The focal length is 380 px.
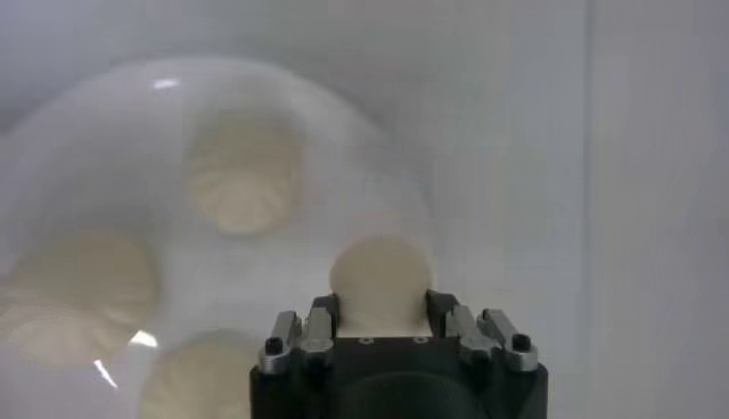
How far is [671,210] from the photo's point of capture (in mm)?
308

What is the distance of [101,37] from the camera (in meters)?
0.269

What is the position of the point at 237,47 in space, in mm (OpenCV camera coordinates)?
(-105, -133, 300)

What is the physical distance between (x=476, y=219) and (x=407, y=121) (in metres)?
0.117

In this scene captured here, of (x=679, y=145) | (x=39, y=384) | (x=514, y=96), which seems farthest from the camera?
(x=514, y=96)

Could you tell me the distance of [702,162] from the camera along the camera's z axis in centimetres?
29.7

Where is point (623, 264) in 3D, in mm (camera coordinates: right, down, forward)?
(228, 45, 335)

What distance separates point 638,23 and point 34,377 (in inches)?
21.83

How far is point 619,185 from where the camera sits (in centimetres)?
34.2

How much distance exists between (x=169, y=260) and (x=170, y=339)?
5.9 cm

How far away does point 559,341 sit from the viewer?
37.2 cm

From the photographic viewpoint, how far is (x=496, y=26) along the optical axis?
35.5 centimetres

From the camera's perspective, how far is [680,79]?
0.306 meters

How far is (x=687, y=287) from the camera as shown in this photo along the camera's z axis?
0.994 ft

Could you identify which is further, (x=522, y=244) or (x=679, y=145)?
(x=522, y=244)

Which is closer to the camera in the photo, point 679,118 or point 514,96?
point 679,118

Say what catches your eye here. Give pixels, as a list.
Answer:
- bun (379, 277)

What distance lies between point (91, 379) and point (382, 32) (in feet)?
1.185
